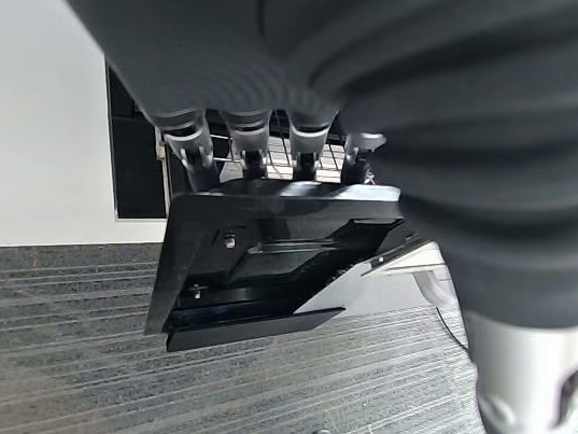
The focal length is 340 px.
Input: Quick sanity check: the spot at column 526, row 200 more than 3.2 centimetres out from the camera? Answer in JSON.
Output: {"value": true}
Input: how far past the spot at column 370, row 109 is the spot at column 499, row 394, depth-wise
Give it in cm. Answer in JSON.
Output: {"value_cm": 2.5}
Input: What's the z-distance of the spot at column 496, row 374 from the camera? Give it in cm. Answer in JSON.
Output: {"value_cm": 8.1}
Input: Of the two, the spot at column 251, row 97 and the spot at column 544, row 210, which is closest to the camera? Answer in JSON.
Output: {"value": "spot at column 544, row 210"}
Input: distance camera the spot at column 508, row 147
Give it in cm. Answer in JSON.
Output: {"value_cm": 4.6}
